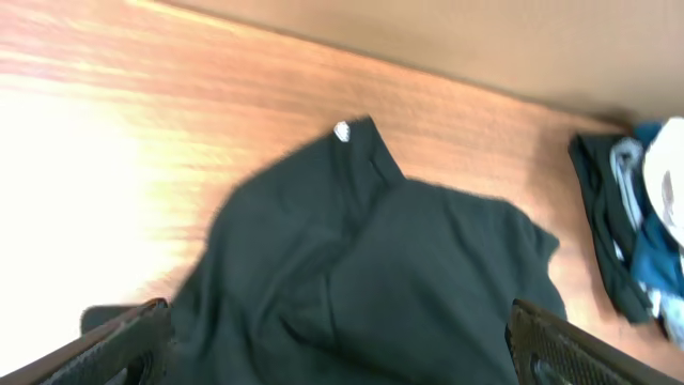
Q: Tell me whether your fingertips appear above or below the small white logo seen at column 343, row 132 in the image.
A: Below
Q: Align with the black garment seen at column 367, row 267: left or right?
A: Right
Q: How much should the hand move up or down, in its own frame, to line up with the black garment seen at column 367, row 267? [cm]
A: Down: 15.0 centimetres
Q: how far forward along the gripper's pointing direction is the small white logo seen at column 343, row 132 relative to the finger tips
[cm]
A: 30.5 centimetres
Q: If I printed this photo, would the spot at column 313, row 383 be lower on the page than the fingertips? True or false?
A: True
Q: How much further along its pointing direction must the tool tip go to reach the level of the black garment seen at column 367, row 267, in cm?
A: 21.2 centimetres
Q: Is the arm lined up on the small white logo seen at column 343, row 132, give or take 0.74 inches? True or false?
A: False
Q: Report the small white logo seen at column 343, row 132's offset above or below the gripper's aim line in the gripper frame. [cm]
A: Down: 3.6 centimetres
